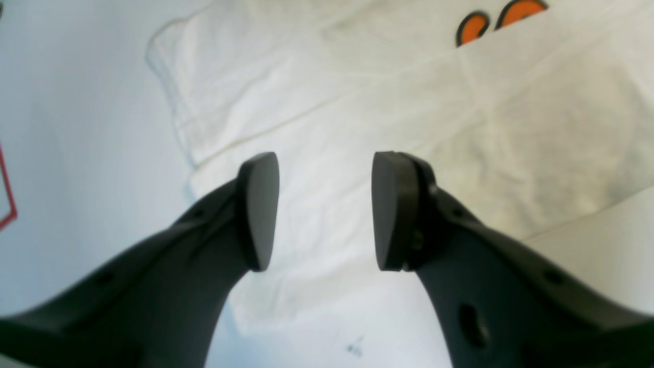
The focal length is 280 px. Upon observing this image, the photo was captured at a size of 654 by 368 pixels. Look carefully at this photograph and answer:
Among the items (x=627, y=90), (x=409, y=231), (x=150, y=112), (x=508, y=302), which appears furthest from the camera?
(x=150, y=112)

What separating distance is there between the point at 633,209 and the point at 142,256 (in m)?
0.28

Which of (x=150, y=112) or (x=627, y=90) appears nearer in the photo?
(x=627, y=90)

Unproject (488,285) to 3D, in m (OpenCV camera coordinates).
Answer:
(0.037, 0.024, 0.066)

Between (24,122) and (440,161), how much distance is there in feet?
1.47

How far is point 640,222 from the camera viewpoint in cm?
19.0

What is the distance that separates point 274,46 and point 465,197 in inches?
8.00

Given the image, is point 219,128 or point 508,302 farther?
point 219,128

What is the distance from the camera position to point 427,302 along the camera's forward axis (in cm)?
21.5

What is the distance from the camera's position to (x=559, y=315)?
0.05m

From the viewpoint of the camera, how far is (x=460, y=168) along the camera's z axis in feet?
0.69

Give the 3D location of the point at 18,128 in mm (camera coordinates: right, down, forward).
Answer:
(-361, -68, 311)

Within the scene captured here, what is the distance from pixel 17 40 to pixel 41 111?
9.6 centimetres

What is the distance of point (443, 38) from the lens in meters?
0.21

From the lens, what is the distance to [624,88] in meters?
0.19

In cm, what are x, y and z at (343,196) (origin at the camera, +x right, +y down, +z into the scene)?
(0.9, 0.8, 23.0)

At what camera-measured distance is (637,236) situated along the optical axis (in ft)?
0.62

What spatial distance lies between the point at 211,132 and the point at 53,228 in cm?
22.1

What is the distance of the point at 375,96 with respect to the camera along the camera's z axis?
0.22 m

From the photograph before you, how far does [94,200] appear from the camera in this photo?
0.28m

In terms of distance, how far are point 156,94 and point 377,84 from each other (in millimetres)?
213

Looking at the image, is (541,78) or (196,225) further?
(541,78)

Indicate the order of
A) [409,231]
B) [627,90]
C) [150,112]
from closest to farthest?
1. [409,231]
2. [627,90]
3. [150,112]
